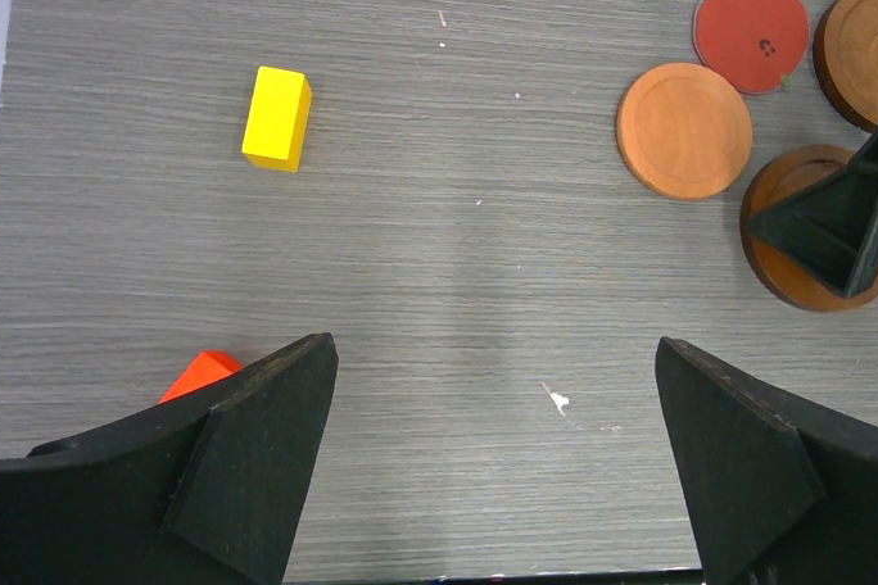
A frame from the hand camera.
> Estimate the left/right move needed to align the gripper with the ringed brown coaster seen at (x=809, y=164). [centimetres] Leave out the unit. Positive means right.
20.2
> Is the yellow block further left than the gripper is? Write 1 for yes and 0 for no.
1
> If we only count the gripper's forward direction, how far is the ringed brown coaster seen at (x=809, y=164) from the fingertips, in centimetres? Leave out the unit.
20.4
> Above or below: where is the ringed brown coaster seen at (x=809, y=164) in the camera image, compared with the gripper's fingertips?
above
